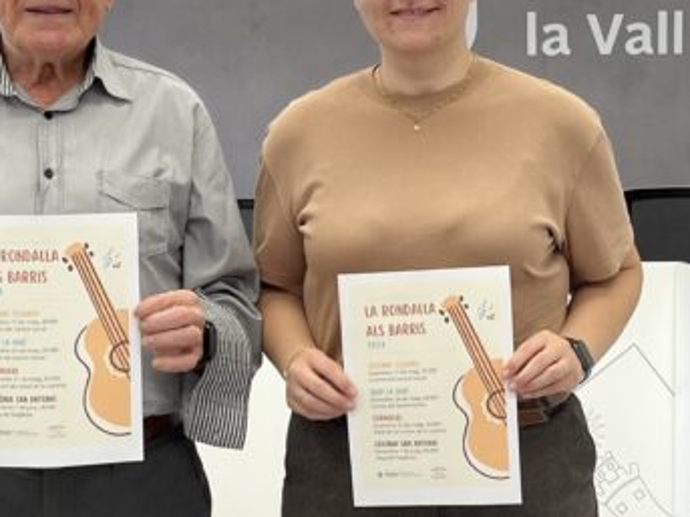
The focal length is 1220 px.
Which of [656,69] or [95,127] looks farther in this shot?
[656,69]

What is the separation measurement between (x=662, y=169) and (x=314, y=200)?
4604 millimetres

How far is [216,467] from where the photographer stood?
3.55 m

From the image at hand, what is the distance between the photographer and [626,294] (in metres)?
1.65

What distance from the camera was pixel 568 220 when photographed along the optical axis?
1575 millimetres

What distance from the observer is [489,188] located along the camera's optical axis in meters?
1.51

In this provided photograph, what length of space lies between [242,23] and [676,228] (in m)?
2.19

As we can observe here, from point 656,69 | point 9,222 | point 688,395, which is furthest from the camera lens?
point 656,69

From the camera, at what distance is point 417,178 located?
151 centimetres

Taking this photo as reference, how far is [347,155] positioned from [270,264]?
20 centimetres

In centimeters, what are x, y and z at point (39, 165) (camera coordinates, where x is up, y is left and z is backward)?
(12, 39, -155)

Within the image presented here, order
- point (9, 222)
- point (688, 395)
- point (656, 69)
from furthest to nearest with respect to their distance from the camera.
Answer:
point (656, 69), point (688, 395), point (9, 222)

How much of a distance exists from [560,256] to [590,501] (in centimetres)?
31

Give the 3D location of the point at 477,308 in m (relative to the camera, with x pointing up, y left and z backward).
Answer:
(-0.06, -0.16, -1.48)

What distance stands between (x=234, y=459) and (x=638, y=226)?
1877mm

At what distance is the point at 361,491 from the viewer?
1.49 m

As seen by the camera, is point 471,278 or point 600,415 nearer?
point 471,278

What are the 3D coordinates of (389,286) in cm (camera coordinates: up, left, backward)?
(-3, -5, -148)

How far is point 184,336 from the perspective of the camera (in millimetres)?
1468

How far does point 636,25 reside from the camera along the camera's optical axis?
5741 millimetres

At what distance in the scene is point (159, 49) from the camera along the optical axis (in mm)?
5575

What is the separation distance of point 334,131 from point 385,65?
0.11m
